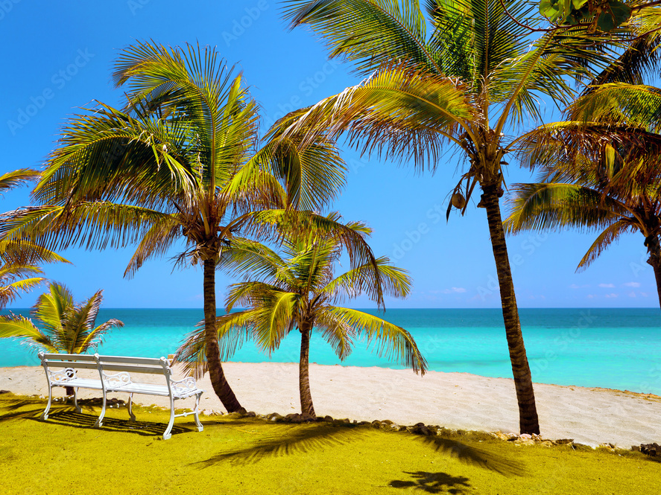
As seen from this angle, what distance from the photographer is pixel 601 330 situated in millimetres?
54338

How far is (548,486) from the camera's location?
378cm

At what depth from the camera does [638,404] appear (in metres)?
13.0

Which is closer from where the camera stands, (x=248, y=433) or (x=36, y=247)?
(x=248, y=433)

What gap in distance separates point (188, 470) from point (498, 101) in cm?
611

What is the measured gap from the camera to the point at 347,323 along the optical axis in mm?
8939

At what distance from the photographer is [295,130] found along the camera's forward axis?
4.55 metres

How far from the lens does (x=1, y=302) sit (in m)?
11.9

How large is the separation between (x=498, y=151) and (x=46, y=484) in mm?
6221

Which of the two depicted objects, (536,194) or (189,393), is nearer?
(189,393)

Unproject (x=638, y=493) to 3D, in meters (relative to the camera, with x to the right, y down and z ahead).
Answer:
(2.61, 2.09, 3.63)

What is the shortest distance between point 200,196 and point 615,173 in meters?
6.90

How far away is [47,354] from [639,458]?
7.84m

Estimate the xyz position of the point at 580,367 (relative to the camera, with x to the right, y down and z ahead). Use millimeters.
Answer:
(13532, 6500, 23275)

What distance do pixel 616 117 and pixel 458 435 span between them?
5137 millimetres

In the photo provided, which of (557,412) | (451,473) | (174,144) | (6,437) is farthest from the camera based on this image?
(557,412)

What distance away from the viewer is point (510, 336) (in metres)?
5.90

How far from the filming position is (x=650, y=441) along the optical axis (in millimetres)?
8951

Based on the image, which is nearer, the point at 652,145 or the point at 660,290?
the point at 652,145

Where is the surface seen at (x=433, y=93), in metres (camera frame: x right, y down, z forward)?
(1.19, -1.78, 5.00)

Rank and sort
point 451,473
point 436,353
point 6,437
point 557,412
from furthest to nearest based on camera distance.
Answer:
point 436,353
point 557,412
point 6,437
point 451,473

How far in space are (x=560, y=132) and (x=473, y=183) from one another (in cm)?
144

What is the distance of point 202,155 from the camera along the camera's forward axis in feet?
24.8
